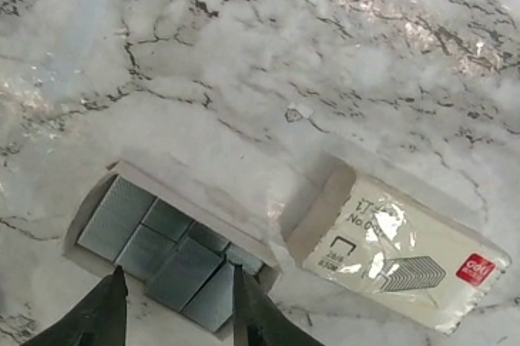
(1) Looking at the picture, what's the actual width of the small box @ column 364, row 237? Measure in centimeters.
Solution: 3.1
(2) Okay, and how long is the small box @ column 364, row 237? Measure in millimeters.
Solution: 56
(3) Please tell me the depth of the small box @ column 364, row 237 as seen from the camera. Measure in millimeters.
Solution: 153
